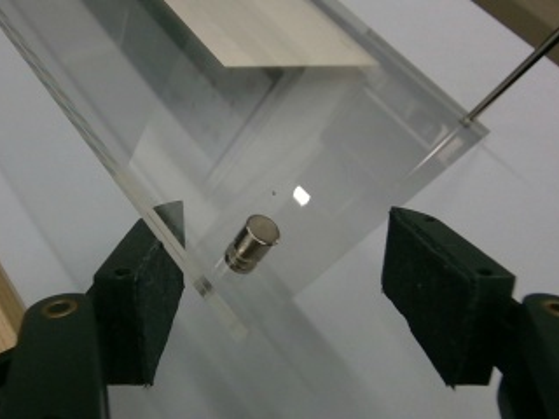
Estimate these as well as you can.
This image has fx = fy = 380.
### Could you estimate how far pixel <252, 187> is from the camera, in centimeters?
roughly 16 centimeters

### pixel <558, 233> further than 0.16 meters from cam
yep

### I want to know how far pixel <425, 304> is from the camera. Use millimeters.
roughly 85 millimeters

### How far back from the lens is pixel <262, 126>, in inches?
roughly 7 inches

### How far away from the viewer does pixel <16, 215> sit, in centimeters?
roughly 11 centimeters

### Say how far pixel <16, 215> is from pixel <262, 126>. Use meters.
roughly 0.11 meters

